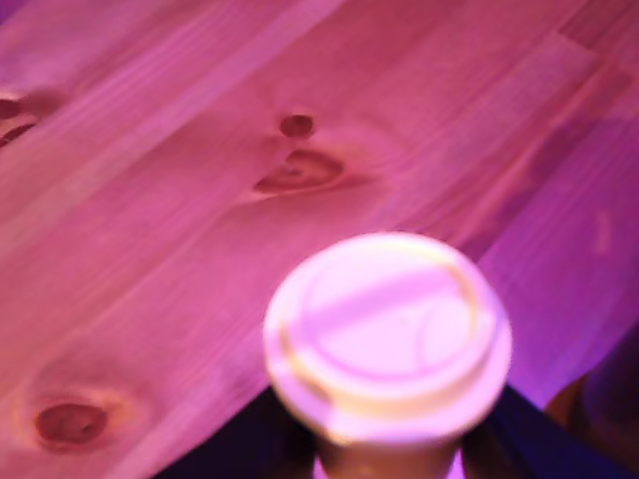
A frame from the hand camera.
Q1. Compare the depth of the wooden table located at (218, 103) and the pale cream coffee capsule located at (388, 337). Which is farther?
A1. The wooden table.

Q2. Which lies at a shorter distance from the camera: the surface at (185, 385) or the surface at (379, 270)?
A2. The surface at (379, 270).

Q3. What's nearer the camera in this picture, the surface at (214, 375) or the surface at (247, 129)?
A3. The surface at (214, 375).

Q4. The surface at (9, 99) — depth? [mm]
A4. About 309 mm.

Q5. I want to know how far the surface at (438, 361) is from the camera. [mm]
A5. About 83 mm.

